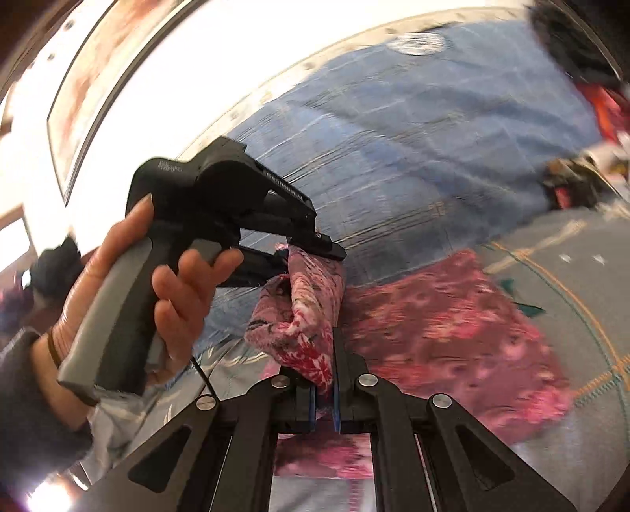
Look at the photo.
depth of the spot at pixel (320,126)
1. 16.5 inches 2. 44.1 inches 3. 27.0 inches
1.
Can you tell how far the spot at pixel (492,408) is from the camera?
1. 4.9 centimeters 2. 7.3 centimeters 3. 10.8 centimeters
3.
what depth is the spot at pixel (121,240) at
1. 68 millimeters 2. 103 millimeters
2.
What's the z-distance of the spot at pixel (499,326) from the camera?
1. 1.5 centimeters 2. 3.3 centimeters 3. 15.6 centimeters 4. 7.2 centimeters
3.
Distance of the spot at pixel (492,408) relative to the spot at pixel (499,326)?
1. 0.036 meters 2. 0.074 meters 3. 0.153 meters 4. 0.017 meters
2.
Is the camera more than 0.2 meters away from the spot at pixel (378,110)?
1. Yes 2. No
1.
